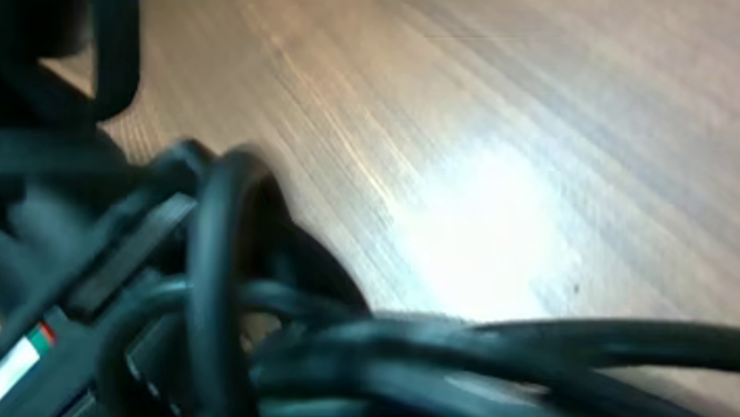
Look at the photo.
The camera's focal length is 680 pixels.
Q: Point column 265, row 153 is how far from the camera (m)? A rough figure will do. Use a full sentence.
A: From where the picture was taken, point column 265, row 153 is about 0.55 metres away.
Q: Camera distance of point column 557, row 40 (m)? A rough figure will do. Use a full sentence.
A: The distance between the lens and point column 557, row 40 is 0.52 metres.
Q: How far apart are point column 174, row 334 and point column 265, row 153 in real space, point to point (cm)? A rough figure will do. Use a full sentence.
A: The actual distance between point column 174, row 334 and point column 265, row 153 is close to 41 centimetres.
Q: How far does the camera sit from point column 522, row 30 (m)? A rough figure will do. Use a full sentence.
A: Point column 522, row 30 has a depth from the camera of 0.53 metres.
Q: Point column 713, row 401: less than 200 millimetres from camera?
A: No.
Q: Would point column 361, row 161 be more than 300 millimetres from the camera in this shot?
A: Yes.
